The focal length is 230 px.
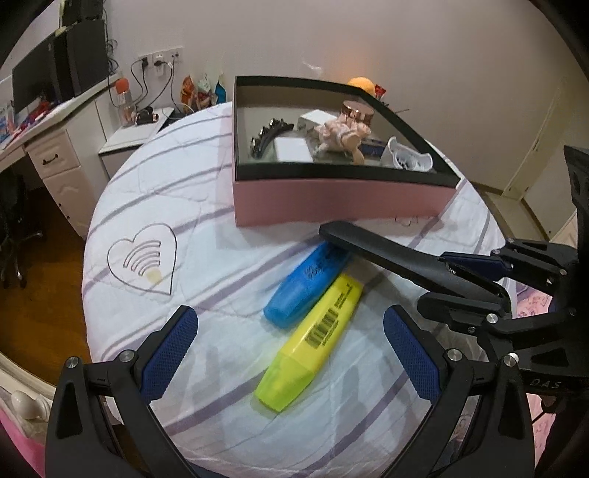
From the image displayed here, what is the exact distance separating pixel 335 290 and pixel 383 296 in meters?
0.043

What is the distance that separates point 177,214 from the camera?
0.596ft

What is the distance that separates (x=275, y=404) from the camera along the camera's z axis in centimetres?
10.0

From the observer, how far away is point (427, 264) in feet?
0.390

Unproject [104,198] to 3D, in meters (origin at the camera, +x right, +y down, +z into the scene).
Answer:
(-0.205, -0.049, 0.186)

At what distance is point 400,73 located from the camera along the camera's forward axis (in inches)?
36.62

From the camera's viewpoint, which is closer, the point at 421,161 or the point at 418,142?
the point at 421,161

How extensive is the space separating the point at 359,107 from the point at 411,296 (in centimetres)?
25.2

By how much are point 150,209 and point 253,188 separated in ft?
0.344

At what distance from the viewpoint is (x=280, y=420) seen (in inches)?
4.02

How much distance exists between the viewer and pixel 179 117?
92.4cm

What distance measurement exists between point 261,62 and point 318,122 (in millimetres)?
958

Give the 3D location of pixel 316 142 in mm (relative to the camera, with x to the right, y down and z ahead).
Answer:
(37, -133, 281)

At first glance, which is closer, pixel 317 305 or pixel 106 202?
pixel 317 305

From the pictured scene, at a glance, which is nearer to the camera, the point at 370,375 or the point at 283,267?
the point at 370,375

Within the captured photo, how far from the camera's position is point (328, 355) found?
0.431 ft

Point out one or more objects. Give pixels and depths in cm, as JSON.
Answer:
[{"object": "yellow highlighter", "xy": [313, 338], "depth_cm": 12.5}, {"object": "black hair clip", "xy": [269, 134], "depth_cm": 25.8}, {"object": "white block", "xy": [293, 149], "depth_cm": 22.4}, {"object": "doll", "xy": [342, 132], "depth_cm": 22.0}, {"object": "blue highlighter", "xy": [306, 285], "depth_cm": 14.7}]

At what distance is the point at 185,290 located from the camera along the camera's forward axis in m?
0.144
